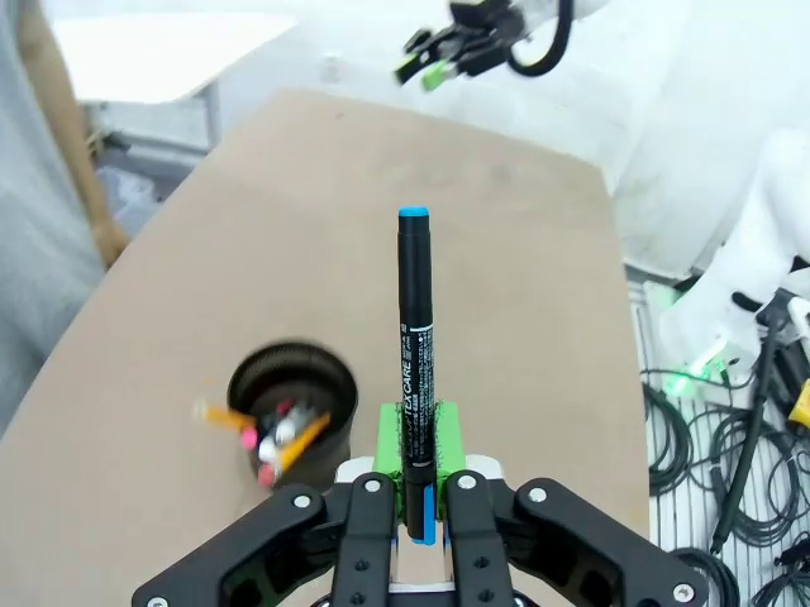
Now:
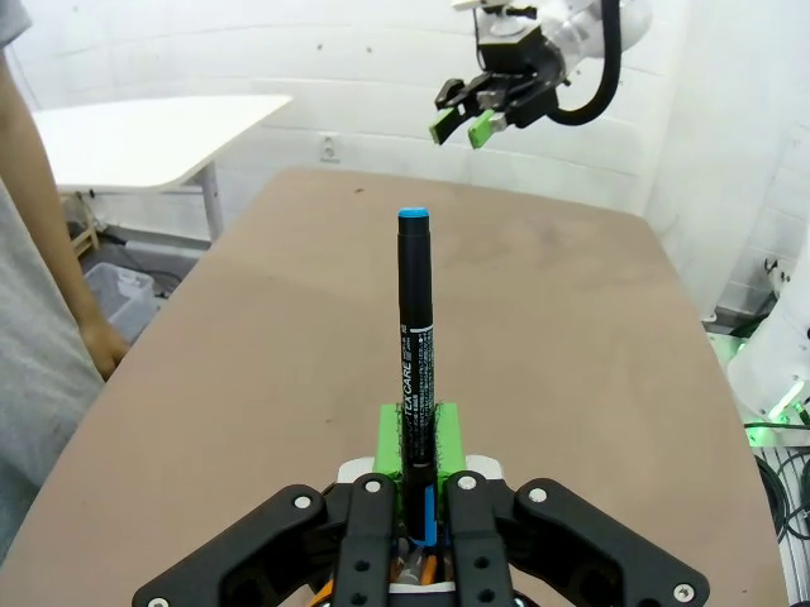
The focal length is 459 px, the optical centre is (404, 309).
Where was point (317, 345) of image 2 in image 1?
[280, 246]
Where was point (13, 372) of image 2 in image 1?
[35, 259]
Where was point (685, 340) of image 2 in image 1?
[602, 280]
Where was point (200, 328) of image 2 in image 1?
[189, 227]
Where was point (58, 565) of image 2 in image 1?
[61, 407]
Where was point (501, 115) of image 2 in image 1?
[453, 66]
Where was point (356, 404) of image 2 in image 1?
[303, 293]
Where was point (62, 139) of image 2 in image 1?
[76, 55]
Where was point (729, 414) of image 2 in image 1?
[627, 349]
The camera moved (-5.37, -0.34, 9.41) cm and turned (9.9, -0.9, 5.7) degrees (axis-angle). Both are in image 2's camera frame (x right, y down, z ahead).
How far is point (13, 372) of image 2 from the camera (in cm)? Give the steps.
In image 1: (35, 259)
Lens distortion: too large to triangulate
Estimated depth: about 28.1 cm
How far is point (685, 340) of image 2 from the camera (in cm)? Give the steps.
In image 1: (602, 280)
Lens distortion: too large to triangulate
Estimated depth: about 43.9 cm
